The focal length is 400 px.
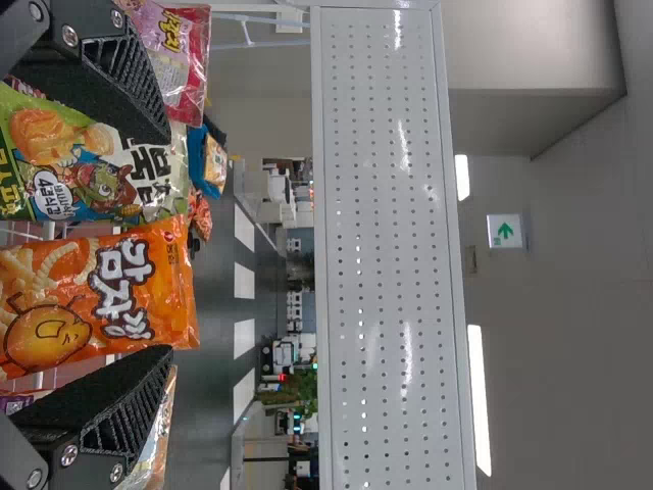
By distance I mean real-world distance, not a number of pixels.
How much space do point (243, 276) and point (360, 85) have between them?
21.150 feet

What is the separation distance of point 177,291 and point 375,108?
357mm

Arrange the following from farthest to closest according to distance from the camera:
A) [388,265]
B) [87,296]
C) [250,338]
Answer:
[250,338] > [388,265] > [87,296]

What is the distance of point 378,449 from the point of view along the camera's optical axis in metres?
0.491

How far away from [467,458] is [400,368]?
0.139 meters

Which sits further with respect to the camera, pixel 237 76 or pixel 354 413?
pixel 237 76

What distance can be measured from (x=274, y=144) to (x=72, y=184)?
6.238 feet

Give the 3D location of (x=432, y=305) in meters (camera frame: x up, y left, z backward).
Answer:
(-0.082, -0.130, -0.520)

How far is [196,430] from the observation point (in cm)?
405.7

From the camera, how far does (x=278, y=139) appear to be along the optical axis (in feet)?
7.296

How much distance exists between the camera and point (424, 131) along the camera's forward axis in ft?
1.820

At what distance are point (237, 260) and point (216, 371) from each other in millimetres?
1950

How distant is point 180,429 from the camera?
361.0cm

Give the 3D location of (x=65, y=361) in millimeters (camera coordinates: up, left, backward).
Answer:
(-128, 284, -427)

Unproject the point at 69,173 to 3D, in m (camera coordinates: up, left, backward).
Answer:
(0.075, 0.282, -0.430)

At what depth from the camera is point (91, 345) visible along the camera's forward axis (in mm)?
437

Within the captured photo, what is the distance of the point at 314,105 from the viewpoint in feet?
1.808

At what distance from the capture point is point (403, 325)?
51.5 cm

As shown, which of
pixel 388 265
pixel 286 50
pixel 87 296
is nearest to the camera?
pixel 87 296

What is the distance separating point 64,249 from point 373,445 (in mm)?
417

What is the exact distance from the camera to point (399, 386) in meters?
0.504

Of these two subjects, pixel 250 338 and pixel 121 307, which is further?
pixel 250 338

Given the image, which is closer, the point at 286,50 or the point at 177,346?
the point at 177,346
